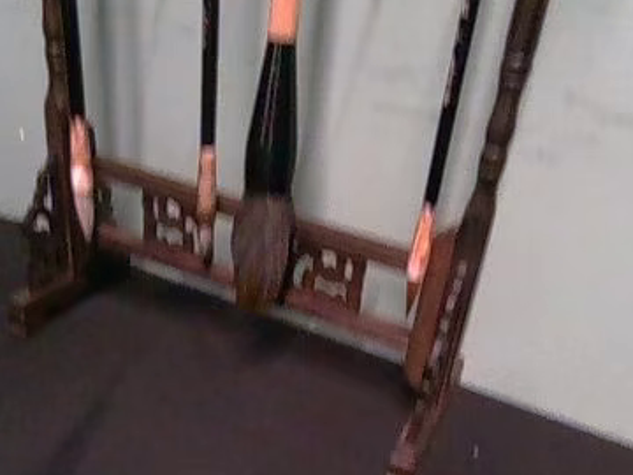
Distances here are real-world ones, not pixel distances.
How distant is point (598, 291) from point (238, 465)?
0.686ft

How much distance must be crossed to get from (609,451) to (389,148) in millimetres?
210

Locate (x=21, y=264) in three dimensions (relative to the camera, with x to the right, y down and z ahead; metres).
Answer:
(-0.213, 0.020, 0.501)

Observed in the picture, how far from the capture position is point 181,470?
0.340m

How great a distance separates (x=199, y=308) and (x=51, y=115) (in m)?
0.153

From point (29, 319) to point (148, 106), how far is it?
15.6cm

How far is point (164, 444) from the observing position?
0.356 metres

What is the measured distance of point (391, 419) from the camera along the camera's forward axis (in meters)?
0.387

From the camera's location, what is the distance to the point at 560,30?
32.9 cm

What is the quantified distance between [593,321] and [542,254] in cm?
4.6

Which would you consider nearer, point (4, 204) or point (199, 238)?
point (199, 238)

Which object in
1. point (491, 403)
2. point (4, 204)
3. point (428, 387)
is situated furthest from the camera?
point (4, 204)

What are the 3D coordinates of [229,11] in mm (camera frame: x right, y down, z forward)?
(-49, -127, 408)

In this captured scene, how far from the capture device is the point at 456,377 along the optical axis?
0.412 meters

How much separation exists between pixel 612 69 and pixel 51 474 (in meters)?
0.329

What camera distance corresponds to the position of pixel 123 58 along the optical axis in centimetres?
45.7

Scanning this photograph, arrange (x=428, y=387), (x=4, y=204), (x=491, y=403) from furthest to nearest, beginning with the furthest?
(x=4, y=204) → (x=491, y=403) → (x=428, y=387)

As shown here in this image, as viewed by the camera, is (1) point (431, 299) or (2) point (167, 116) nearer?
(1) point (431, 299)

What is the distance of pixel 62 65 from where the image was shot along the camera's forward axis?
15.13 inches

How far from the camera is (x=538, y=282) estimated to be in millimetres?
376

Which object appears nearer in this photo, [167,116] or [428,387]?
[428,387]

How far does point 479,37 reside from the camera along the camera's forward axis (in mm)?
344

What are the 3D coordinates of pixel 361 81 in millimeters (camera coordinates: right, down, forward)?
(24, -83, 384)
